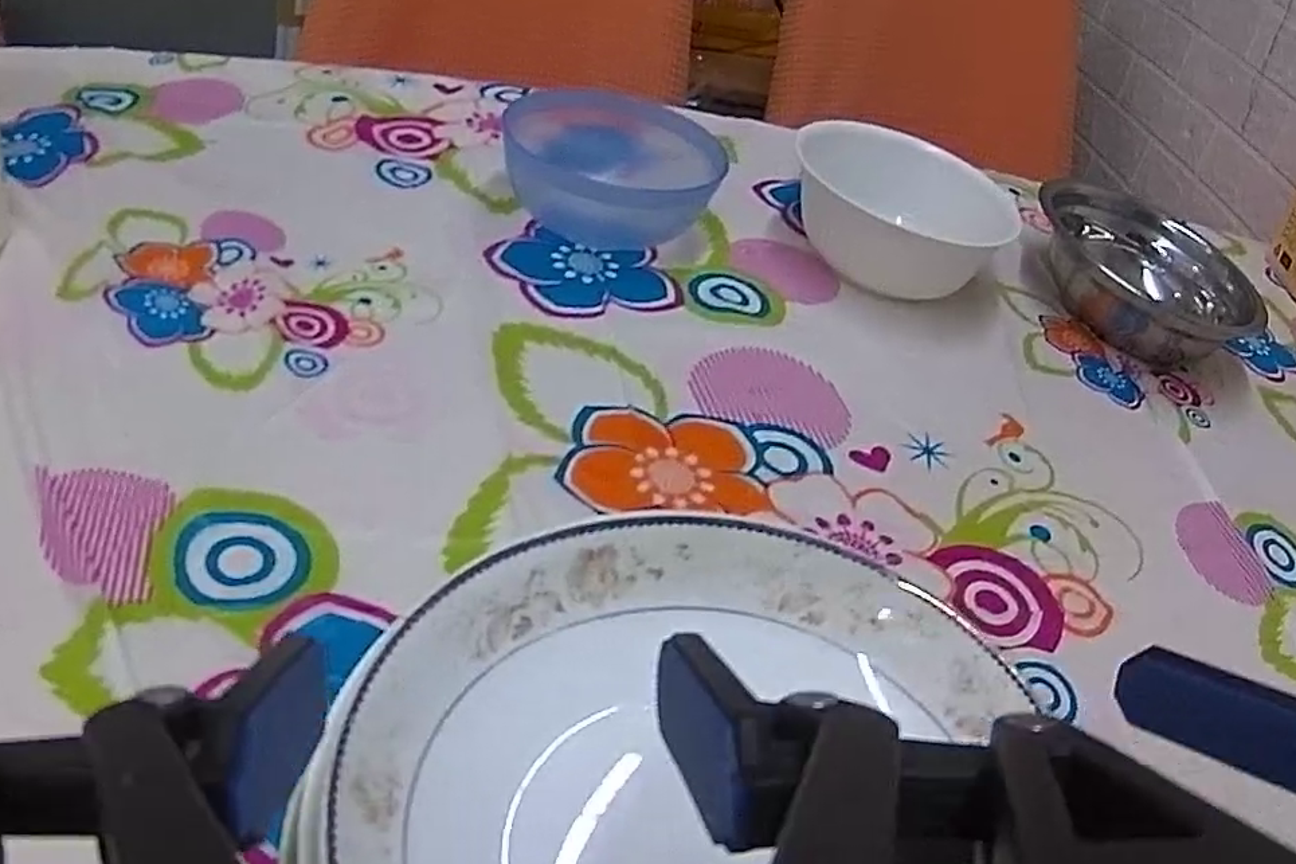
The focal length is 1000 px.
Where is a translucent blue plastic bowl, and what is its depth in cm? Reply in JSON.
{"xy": [650, 157], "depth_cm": 45.1}
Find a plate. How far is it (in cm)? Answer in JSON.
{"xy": [501, 788], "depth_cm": 20.4}
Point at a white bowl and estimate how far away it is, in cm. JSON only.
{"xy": [896, 187], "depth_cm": 47.2}
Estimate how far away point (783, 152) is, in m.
0.541
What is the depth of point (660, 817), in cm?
21.0
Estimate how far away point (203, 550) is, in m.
0.269
